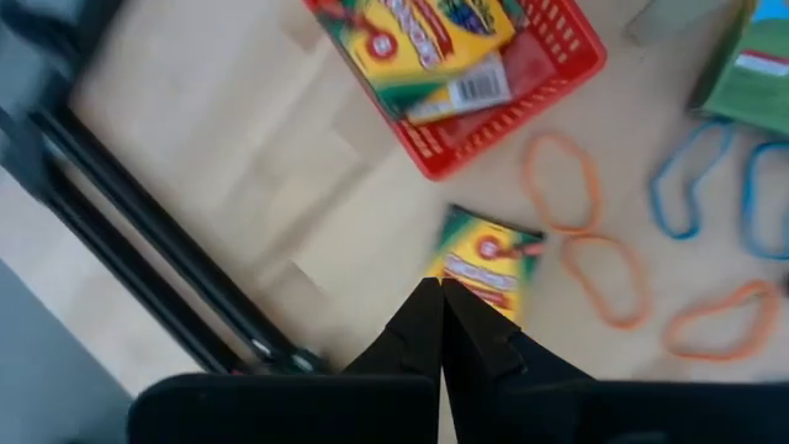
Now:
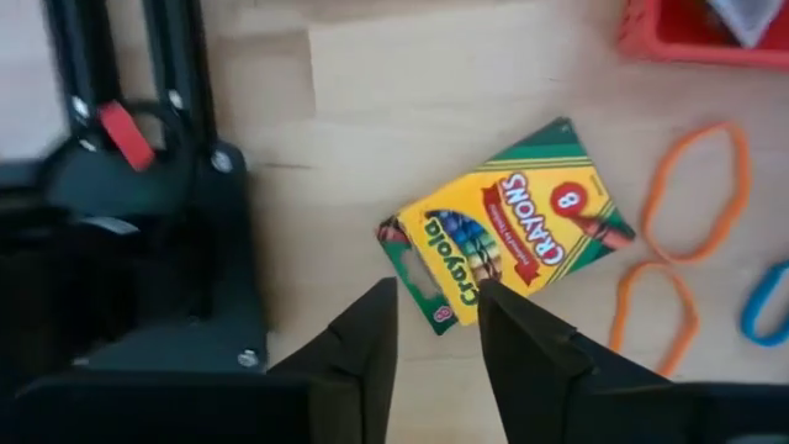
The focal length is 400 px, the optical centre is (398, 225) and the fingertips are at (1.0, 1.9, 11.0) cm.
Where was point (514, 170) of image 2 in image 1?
[444, 252]
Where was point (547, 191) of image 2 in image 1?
[473, 252]
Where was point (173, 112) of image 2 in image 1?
[265, 355]
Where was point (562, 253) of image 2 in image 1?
[513, 278]
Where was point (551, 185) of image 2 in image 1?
[471, 247]
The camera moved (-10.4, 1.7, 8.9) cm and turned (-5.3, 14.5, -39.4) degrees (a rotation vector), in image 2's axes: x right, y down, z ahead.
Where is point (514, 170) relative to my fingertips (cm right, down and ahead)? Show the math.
Match in image 1: (444, 252)
Lens distortion: small
Corrected for the turn = (444, 252) rotated by (5.3, -14.5, 39.4) degrees = (335, 207)
Disparity in x = 335 - 514 = -179 px
Pixels from centre = 335 - 398 = -63 px
Depth = (focal length * move right - pixels from centre * move ahead) / disparity = (400 * (-10.4) - (-63) * 8.9) / (-179) = (-4160 - (-560.7)) / (-179) = -3599.3 / (-179) = 20.1 cm
Right of the camera = (x - centre x) * depth / focal length = (514 - 398) * 20.1 / 400 = 5.8 cm
Down from the camera = (y - centre y) * depth / focal length = (170 - 225) * 20.1 / 400 = -2.8 cm
Offset = (right, down, depth) - fingertips = (5.8, -2.8, 20.1) - (1.0, 1.9, 11.0) = (4.8, -4.7, 9.1) cm
If I closed now, would that point be between the fingertips? no
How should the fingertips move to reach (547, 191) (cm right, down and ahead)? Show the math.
Match in image 1: (473, 252)
Lens distortion: small
Corrected for the turn = (473, 252) rotated by (5.3, -14.5, 39.4) degrees = (357, 225)
Disparity in x = 357 - 547 = -190 px
Pixels from centre = 357 - 398 = -41 px
Depth = (focal length * move right - pixels from centre * move ahead) / disparity = (400 * (-10.4) - (-41) * 8.9) / (-190) = (-4160 - (-364.9)) / (-190) = -3795.1 / (-190) = 20.0 cm
Right of the camera = (x - centre x) * depth / focal length = (547 - 398) * 20.0 / 400 = 7.5 cm
Down from the camera = (y - centre y) * depth / focal length = (191 - 225) * 20.0 / 400 = -1.7 cm
Offset = (right, down, depth) - fingertips = (7.5, -1.7, 20.0) - (1.0, 1.9, 11.0) = (6.5, -3.6, 9.0) cm
If I closed now, would that point be between the fingertips? no
